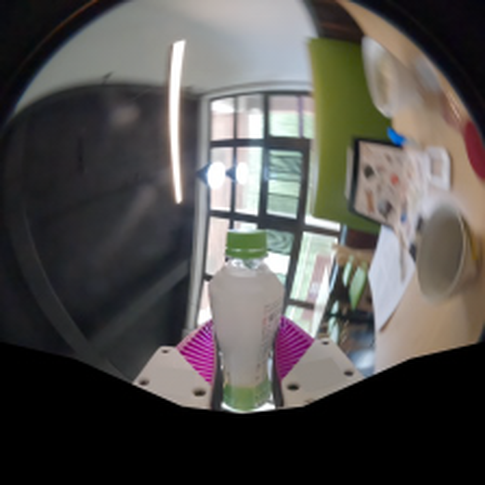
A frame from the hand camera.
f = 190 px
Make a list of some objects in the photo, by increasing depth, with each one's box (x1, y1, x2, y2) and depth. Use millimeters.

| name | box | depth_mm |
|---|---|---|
| white paper sheet | [368, 227, 416, 331] | 375 |
| black framed tablet | [349, 139, 405, 227] | 441 |

